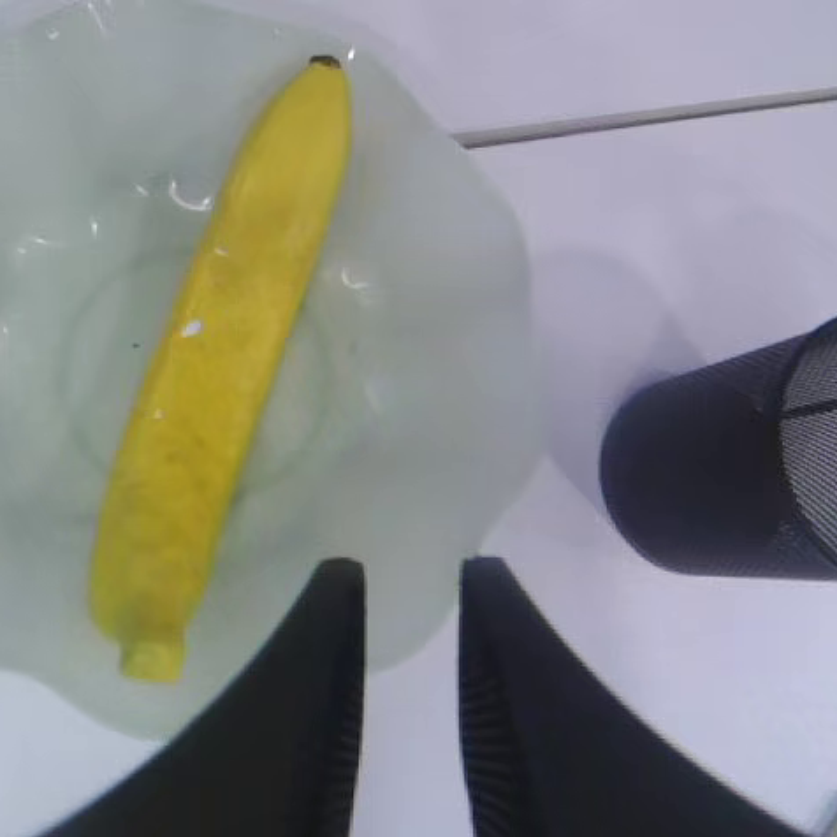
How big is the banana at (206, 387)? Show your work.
Real size ≈ 18.4 cm
Opposite edges: (121, 648), (316, 56)
Apparent size = √((316 − 121)² + (648 − 56)²) = 623 px
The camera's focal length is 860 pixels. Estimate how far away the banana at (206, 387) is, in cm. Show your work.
Depth = focal length × real size ÷ apparent size = 860 × 18.4 ÷ 623 = 25.4 cm
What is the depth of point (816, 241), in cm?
38.6
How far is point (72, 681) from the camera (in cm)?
27.3
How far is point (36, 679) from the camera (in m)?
0.271
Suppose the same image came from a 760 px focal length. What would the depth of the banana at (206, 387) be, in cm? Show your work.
Depth = focal length × real size ÷ apparent size = 760 × 18.4 ÷ 623 = 22.4 cm
